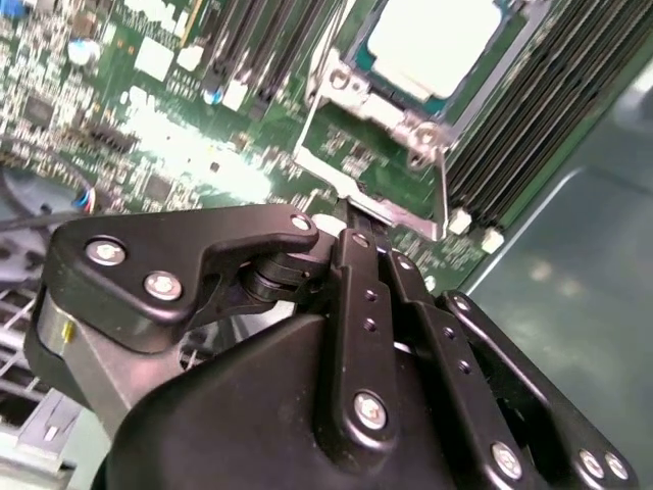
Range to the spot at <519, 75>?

0.177 meters.

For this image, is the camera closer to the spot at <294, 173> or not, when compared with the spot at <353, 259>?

No.

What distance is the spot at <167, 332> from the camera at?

0.068 meters.

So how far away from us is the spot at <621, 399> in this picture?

0.126 meters.

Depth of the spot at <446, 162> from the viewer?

0.193 meters.

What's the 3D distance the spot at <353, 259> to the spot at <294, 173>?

0.096 meters.

